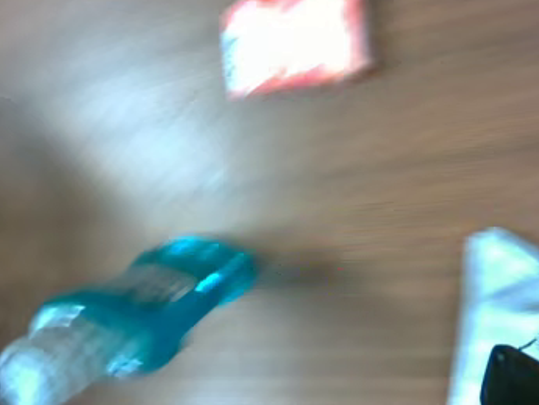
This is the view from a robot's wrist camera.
Input: What's the distance to the blue mouthwash bottle from the camera position?
A) 3.1 inches
B) 15.1 inches
C) 8.9 inches
D) 5.2 inches
Output: C
